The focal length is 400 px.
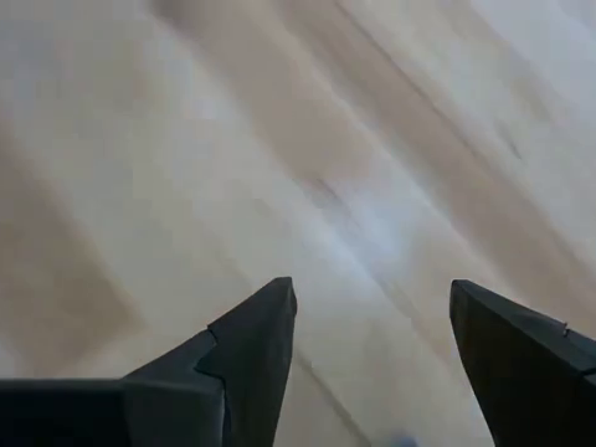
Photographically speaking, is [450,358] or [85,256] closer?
[450,358]

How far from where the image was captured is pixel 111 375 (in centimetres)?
17.5

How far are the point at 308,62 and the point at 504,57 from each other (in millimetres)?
101

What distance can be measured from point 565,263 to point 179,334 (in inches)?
6.89

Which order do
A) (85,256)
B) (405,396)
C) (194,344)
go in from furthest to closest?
(85,256), (405,396), (194,344)

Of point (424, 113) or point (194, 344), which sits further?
point (424, 113)

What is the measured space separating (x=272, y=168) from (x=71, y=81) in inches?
4.32

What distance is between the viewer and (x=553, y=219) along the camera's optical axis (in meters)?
0.18

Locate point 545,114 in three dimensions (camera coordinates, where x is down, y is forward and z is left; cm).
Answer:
(-5.5, 19.0, -12.4)

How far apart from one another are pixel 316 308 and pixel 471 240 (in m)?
0.08

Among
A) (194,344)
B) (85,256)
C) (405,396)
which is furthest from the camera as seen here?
(85,256)

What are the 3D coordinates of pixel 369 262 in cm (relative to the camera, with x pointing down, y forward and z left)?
(1.8, 17.9, -3.2)

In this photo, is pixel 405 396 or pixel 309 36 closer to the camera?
pixel 405 396

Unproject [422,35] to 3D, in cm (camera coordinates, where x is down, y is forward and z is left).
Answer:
(-9.8, 20.5, -6.5)

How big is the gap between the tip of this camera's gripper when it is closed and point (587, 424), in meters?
0.06

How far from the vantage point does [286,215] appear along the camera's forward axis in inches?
7.35

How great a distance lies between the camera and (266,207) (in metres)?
0.19

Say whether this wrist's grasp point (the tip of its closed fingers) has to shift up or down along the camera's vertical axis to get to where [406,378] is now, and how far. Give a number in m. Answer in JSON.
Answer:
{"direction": "down", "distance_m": 0.046}

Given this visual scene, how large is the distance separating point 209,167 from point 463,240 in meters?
0.12

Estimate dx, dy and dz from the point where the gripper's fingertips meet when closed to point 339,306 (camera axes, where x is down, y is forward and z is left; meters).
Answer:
(0.017, 0.068, 0.003)

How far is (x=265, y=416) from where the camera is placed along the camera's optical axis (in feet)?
0.27

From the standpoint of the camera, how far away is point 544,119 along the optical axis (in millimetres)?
190

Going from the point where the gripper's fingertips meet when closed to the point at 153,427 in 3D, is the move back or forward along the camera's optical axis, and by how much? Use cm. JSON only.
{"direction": "back", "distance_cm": 6.5}

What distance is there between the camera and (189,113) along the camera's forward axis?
20.2 centimetres

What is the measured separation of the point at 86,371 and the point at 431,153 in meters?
0.18

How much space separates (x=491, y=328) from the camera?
79 millimetres

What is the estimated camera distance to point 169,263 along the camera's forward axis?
185 millimetres
